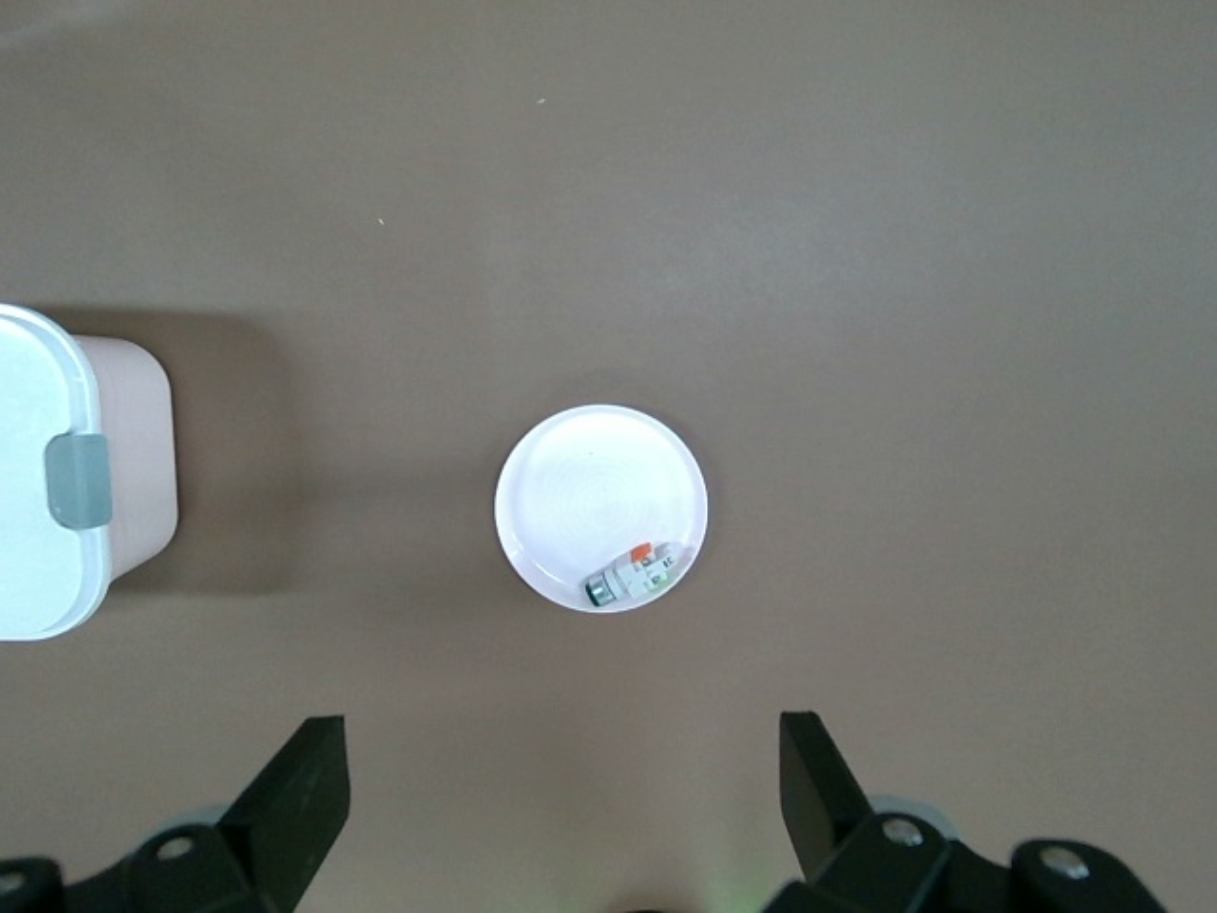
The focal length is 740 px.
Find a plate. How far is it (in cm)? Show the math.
Location: (601, 480)
Opposite edges: (495, 508), (706, 508)
Apparent span = 706 - 495 = 211 px
Real span ≈ 18.5 cm
Depth = focal length × real span / apparent span = 740 × 18.5 / 211 = 64.9 cm
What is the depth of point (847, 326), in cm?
63.0
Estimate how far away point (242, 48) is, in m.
0.604
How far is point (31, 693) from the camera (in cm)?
69.4
